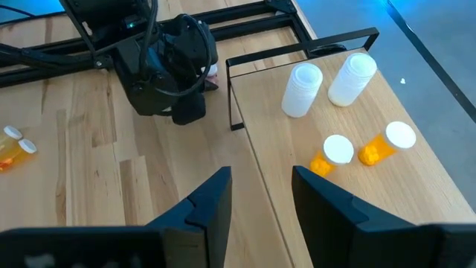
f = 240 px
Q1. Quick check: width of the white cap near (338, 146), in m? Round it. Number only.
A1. 0.03

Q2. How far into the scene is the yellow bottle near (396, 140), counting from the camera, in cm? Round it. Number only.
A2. 21

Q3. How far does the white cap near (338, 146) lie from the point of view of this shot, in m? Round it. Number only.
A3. 0.21

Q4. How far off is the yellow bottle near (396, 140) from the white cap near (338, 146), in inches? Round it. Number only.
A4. 2

